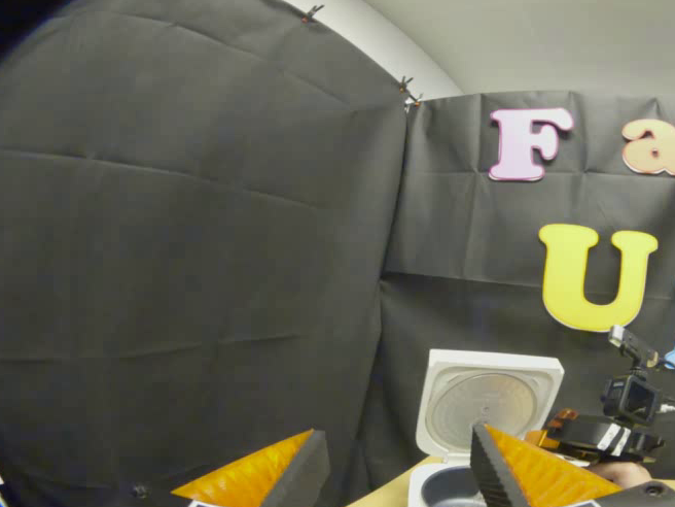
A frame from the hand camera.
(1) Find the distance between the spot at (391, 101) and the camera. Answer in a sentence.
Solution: It's about 48.6 inches away.
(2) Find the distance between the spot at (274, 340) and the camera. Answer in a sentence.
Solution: It's about 32.2 inches away.
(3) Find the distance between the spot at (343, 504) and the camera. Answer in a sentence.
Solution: It's about 35.2 inches away.
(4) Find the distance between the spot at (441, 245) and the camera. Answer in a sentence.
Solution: It's about 41.8 inches away.
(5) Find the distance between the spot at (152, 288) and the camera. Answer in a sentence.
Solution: It's about 23.9 inches away.
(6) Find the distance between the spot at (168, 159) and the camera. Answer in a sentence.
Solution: It's about 24.8 inches away.
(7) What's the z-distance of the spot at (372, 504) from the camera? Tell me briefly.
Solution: 20.9 inches, roughly.
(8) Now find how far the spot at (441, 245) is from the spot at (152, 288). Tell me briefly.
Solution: roughly 34.3 inches
